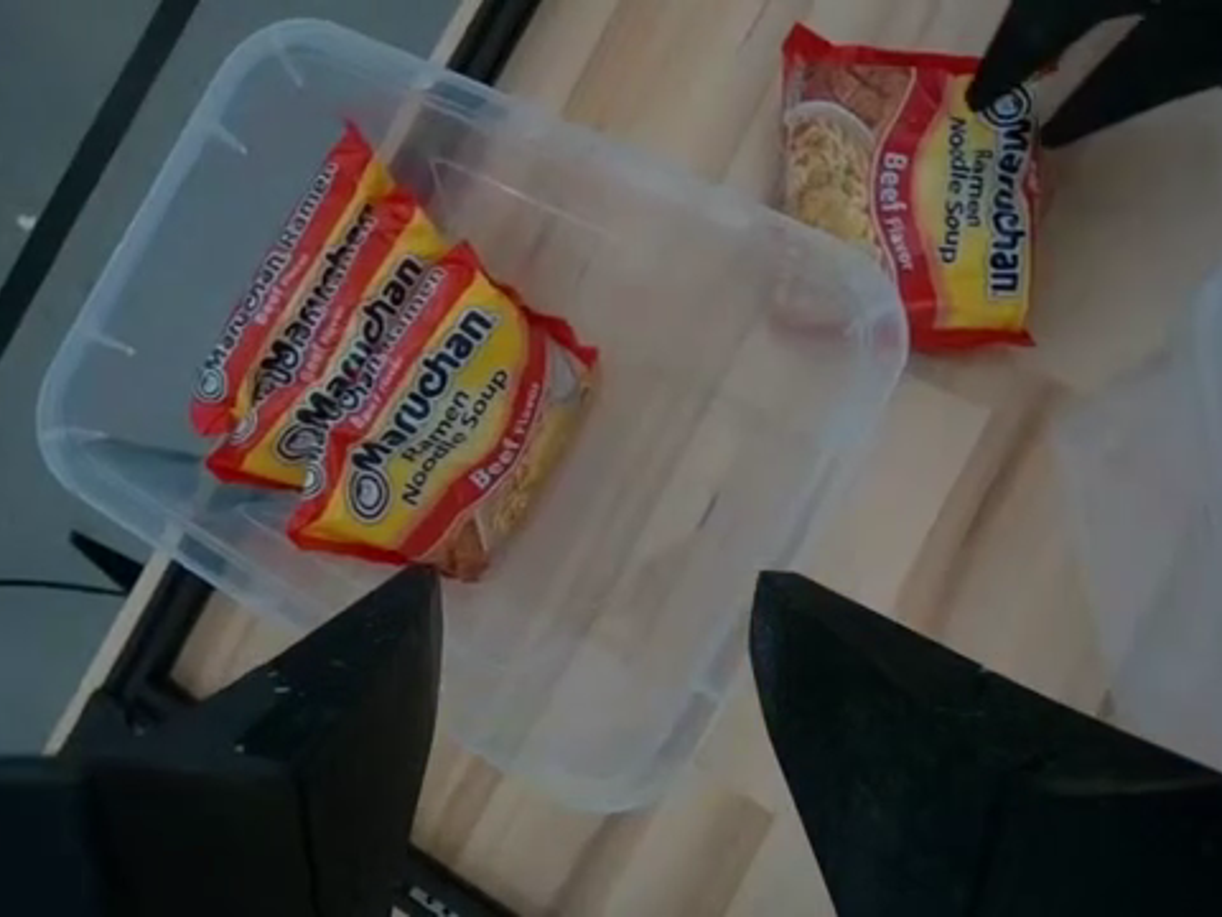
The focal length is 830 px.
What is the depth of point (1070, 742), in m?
0.06
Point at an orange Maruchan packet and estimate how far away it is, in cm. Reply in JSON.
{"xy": [912, 169], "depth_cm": 36.6}
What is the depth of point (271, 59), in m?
0.30
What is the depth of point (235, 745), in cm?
6.1
